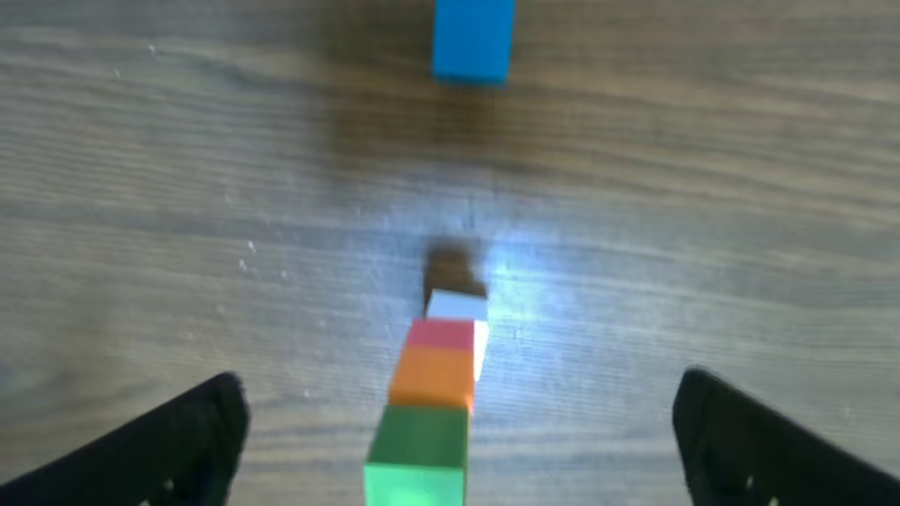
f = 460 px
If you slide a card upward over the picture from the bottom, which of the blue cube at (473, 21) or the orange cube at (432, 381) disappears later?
The blue cube
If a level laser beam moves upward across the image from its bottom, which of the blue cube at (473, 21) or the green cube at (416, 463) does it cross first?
The green cube
